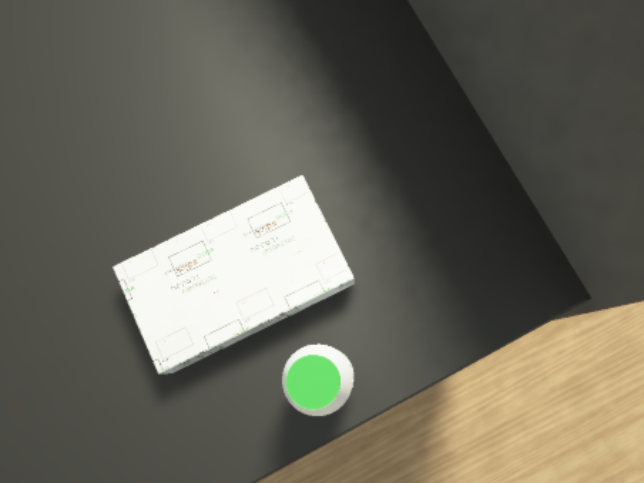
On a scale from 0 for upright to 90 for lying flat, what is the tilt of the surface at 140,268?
90°
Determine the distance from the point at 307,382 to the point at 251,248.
5.2 inches
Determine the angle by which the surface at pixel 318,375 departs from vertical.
90°
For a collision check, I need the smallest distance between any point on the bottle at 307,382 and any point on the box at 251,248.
1.2 inches
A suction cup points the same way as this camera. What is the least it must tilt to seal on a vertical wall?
79°
